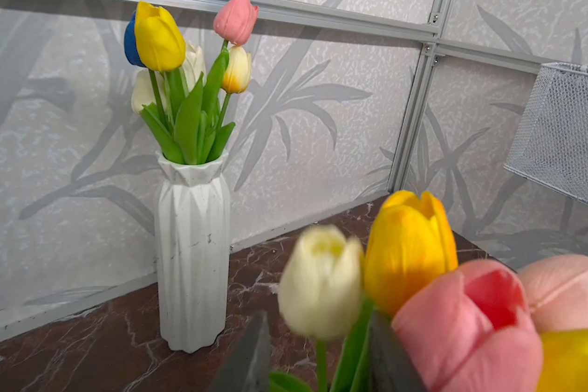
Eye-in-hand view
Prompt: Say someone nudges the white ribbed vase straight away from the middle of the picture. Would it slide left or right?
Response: Left

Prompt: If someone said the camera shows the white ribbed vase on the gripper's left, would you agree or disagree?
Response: Agree

